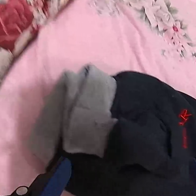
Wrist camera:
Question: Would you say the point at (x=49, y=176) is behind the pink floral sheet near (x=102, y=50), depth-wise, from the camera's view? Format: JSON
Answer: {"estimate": false}

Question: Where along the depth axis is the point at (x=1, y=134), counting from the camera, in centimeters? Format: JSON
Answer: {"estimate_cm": 15.2}

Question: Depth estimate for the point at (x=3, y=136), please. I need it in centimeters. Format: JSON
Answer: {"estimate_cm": 15.2}

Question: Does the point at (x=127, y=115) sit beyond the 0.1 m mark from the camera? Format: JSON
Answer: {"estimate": true}

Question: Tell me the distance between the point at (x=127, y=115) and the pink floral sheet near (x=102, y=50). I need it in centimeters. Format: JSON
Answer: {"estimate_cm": 11.3}

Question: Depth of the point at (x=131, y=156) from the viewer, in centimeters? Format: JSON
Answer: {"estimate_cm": 13.4}

